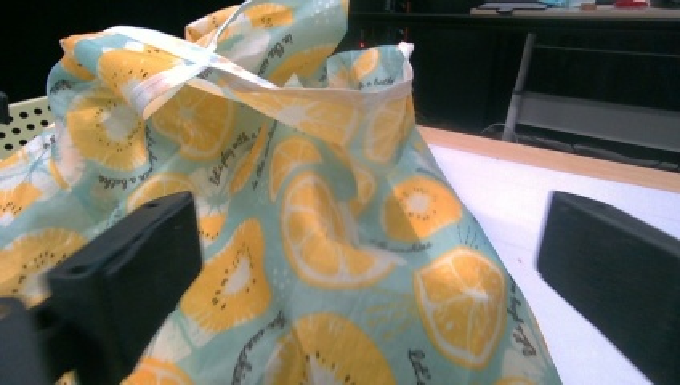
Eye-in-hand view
[INFO] the spot at (x=512, y=214) range from camera: 0.31 m
[INFO] measured depth of the spot at (x=632, y=154): 1.47 m
[INFO] the spot at (x=435, y=76) z distance from camera: 1.83 m
